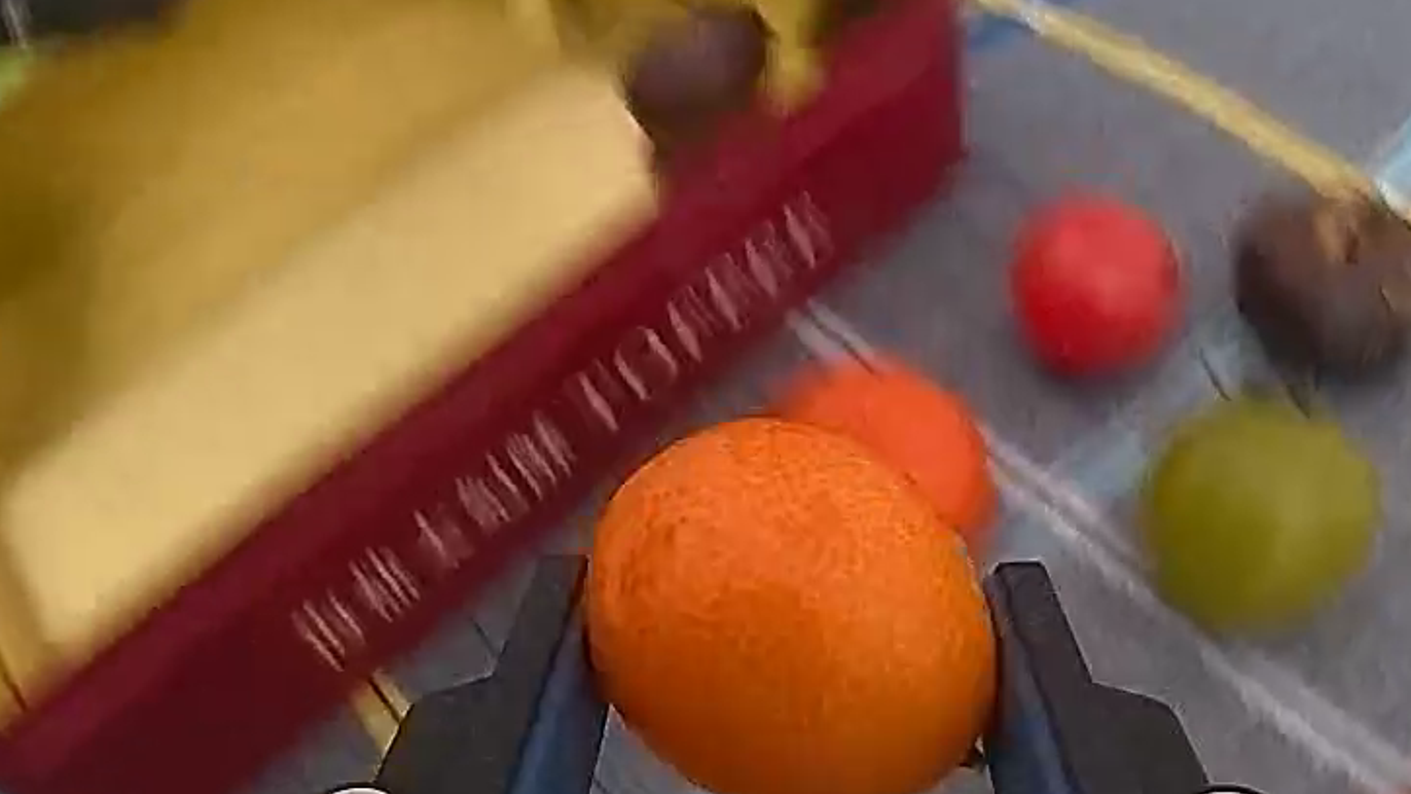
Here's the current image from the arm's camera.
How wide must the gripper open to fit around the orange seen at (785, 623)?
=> approx. 0.040 metres
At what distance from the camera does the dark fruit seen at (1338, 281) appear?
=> approx. 0.201 metres
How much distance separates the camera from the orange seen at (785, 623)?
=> approx. 0.098 metres
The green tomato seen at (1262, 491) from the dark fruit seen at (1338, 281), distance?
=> approx. 0.056 metres
